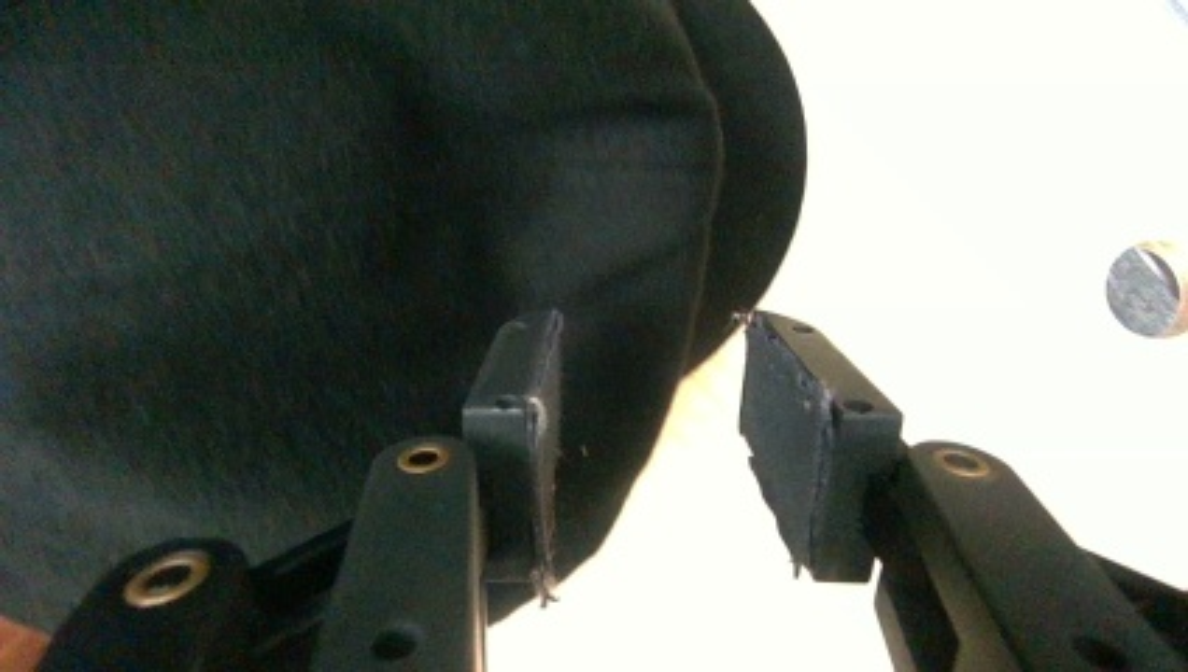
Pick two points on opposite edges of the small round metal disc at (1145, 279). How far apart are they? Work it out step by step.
Actual size ≈ 4.7 cm
Endpoints: (1145, 242), (1145, 334)
Size in the image = 334 - 242 = 92 px
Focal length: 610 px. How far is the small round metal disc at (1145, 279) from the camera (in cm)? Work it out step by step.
Distance from the camera = focal length · actual size / size in the image = 610 · 4.7 / 92 = 31.2 cm
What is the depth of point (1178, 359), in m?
0.307
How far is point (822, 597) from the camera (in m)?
0.308
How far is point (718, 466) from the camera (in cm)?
31.0
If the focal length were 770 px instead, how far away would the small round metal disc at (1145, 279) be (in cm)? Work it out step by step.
Distance from the camera = focal length · actual size / size in the image = 770 · 4.7 / 92 = 39.3 cm
